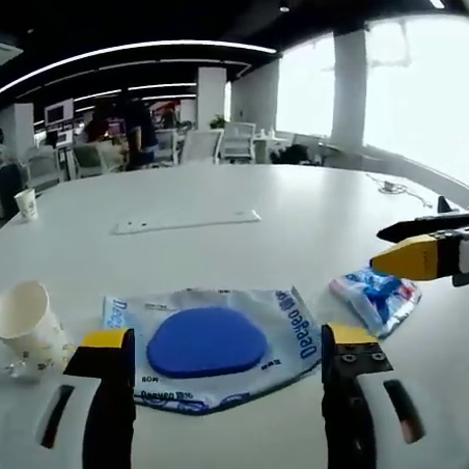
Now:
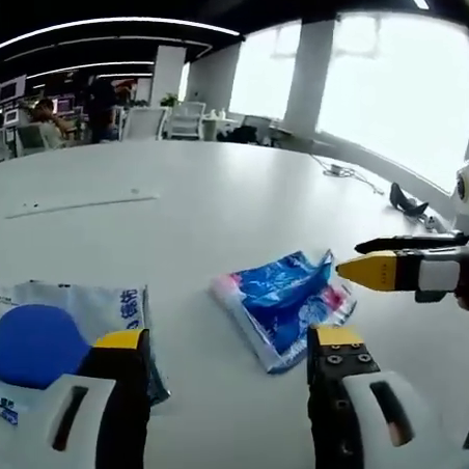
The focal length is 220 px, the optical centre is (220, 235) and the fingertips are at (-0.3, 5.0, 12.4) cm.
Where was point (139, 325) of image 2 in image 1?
[300, 313]
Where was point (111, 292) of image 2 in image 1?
[266, 293]
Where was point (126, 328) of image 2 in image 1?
[288, 317]
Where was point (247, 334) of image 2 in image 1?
[364, 319]
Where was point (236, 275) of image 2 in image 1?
[346, 277]
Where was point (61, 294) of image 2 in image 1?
[222, 298]
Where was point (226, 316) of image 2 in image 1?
[346, 307]
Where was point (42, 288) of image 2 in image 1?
[201, 295]
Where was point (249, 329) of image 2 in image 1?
[365, 314]
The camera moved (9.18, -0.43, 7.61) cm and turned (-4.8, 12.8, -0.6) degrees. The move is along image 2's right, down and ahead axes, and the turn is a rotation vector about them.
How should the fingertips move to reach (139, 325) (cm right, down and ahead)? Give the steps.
Same point in image 1: (300, 313)
Lens distortion: too large to triangulate
Depth by eye ≈ 14.3 cm
Right of the camera ≈ -5.9 cm
Down from the camera ≈ 6.5 cm
Offset = (right, down, depth) - fingertips = (-5.9, 6.5, 14.3) - (-0.3, 5.0, 12.4) = (-5.6, 1.5, 1.9) cm
If I closed now, would that point be between the fingertips? no
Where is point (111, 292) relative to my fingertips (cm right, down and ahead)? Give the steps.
Same point in image 1: (266, 293)
Lens distortion: too large to triangulate
Depth by eye ≈ 16.7 cm
Right of the camera ≈ -9.3 cm
Down from the camera ≈ 4.8 cm
Offset = (right, down, depth) - fingertips = (-9.3, 4.8, 16.7) - (-0.3, 5.0, 12.4) = (-9.0, -0.2, 4.3) cm
If I closed now, would that point be between the fingertips? no
